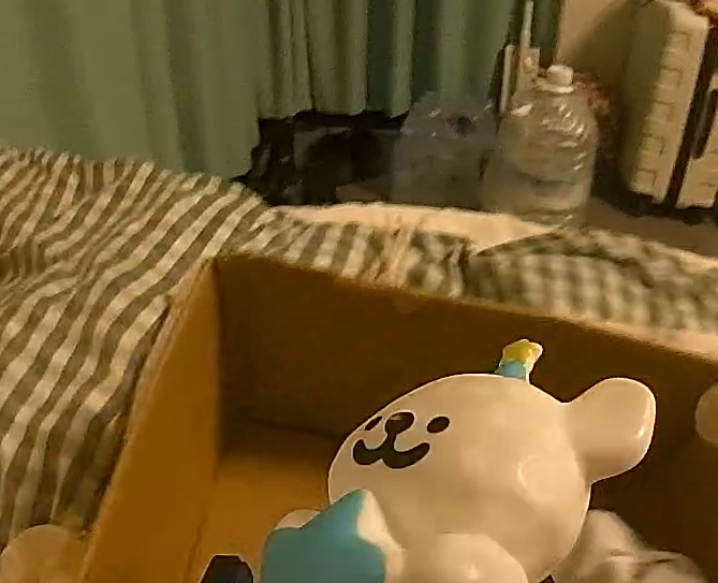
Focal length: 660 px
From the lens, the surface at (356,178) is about 6.2 feet away.
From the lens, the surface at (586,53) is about 6.5 feet away.
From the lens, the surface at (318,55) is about 7.0 feet away.
